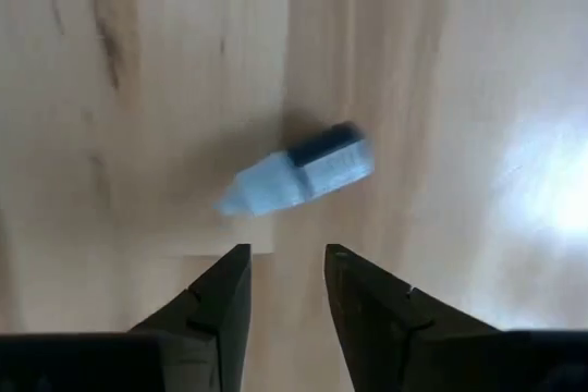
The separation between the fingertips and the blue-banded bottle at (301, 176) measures 2.5 centimetres.
